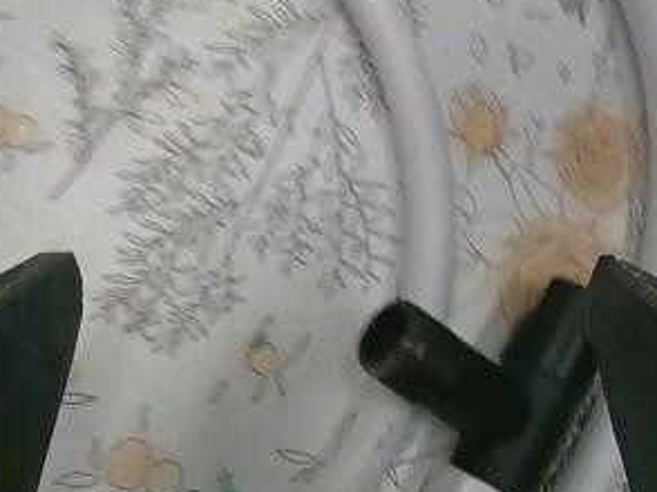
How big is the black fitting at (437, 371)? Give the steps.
Real size ≈ 4.8 cm
Edges: (371, 325), (521, 430)
Size in the image = √((521 - 371)² + (430 - 325)²) = 183 px
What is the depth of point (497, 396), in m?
0.22
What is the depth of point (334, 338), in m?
0.24
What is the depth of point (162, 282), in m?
0.23
